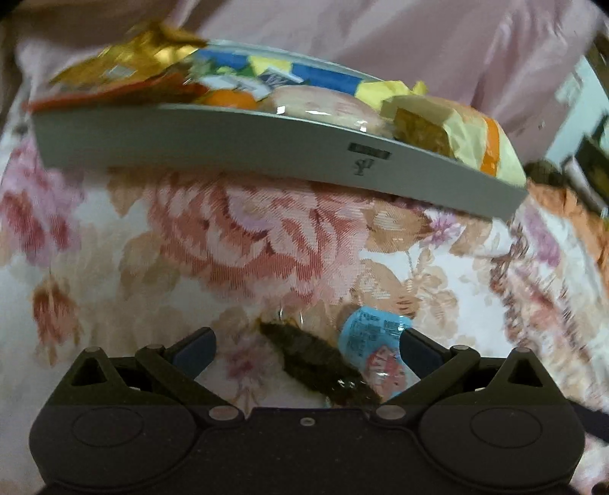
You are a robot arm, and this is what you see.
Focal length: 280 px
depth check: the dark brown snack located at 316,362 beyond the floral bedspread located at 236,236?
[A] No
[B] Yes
[A]
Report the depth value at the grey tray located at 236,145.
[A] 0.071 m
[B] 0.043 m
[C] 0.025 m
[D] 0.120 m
[D]
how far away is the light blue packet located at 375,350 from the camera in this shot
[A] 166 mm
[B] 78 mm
[A]
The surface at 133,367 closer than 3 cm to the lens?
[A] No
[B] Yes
[A]
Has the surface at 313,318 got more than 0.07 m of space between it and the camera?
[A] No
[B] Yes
[B]
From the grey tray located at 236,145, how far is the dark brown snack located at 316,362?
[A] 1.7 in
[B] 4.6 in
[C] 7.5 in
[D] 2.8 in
[B]
